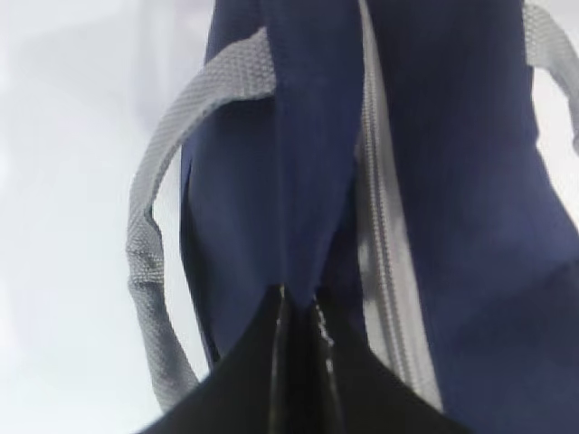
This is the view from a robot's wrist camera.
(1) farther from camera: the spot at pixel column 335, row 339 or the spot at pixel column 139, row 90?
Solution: spot at pixel column 139, row 90
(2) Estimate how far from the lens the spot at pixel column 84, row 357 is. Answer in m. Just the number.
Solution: 0.330
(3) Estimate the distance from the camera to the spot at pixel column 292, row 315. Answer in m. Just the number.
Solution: 0.100
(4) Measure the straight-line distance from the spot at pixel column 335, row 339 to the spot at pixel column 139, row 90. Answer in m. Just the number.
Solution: 0.314
